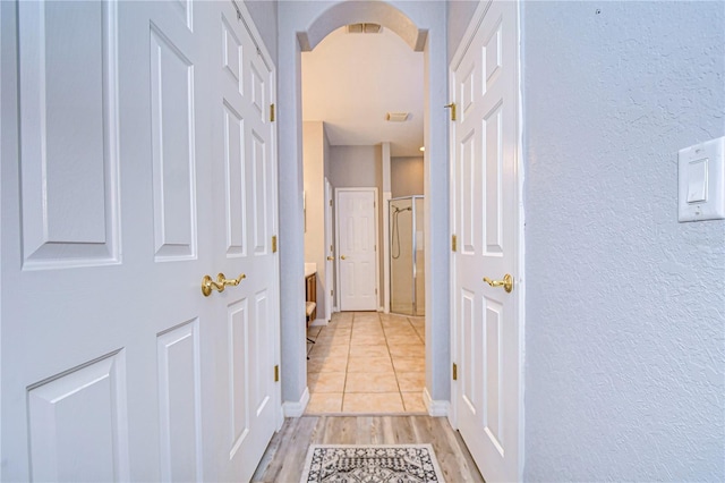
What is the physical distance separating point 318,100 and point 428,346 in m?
2.93

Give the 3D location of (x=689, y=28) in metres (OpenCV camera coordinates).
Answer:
(0.53, -0.34, 0.49)

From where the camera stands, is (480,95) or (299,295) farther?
(299,295)

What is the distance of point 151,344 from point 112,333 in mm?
123

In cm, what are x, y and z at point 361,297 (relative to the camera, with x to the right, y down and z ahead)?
(-1, 93, 501)

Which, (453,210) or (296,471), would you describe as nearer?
(296,471)

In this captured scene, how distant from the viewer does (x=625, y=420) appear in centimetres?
62

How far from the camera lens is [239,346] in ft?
4.02

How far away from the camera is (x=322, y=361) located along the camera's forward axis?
2.78 m

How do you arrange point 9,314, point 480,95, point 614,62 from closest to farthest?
point 9,314 < point 614,62 < point 480,95

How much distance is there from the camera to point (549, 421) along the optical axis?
2.86 feet

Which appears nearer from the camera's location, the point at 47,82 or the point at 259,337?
the point at 47,82

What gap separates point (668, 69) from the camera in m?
0.52

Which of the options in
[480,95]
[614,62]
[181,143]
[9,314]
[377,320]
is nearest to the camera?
[9,314]

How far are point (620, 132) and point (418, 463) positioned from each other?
1.53 m

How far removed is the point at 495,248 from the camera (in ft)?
4.01

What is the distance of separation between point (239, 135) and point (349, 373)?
1993mm

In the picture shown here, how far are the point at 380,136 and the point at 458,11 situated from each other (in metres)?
2.98

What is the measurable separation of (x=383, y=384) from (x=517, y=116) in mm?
1969

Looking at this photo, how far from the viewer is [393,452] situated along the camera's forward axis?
1.51m

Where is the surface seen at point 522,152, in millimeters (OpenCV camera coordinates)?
(536, -297, 1015)

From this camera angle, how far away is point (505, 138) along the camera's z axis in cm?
112

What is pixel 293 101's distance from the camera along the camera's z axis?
183cm
